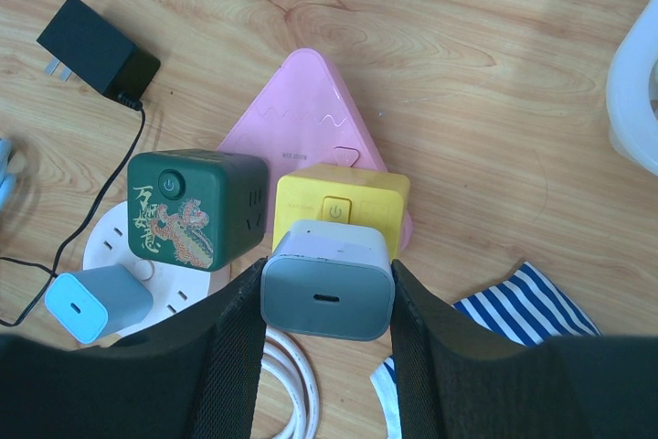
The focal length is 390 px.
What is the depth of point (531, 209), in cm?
25.2
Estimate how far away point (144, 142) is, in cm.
30.4
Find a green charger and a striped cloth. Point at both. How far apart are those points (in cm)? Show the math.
Green charger: pixel (196, 187), depth: about 19.2 cm
Striped cloth: pixel (522, 308), depth: about 23.4 cm
Offset in the image plane: about 19.1 cm
Depth offset = 23.4 - 19.2 = 4.2 cm
Straight-line distance = sqrt(offset in the image plane^2 + depth offset^2) = sqrt(19.1^2 + 4.2^2) = 19.6 cm
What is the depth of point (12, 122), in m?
0.327
